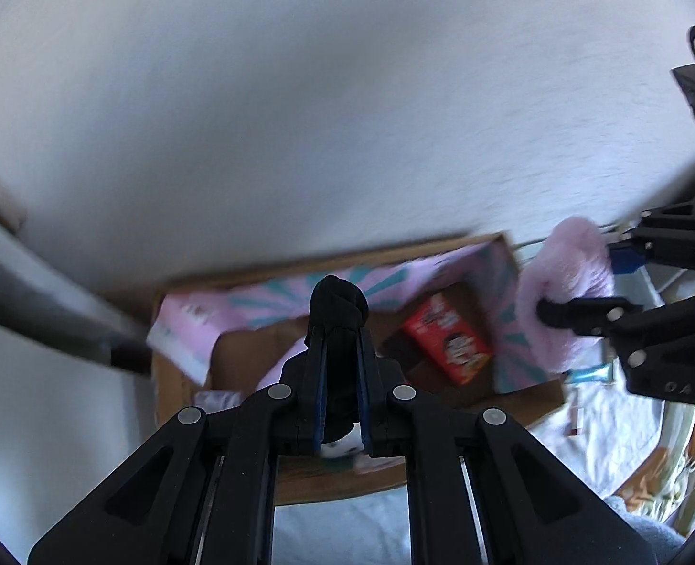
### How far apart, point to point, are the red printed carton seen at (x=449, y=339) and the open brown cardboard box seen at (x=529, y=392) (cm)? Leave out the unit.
9.3

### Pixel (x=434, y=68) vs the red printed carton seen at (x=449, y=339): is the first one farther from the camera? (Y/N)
N

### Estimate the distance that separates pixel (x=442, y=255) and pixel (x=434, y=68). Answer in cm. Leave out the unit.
14.8

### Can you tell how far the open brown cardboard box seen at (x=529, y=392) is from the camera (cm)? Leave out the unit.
21.3

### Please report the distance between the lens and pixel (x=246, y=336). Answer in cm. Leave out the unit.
27.0

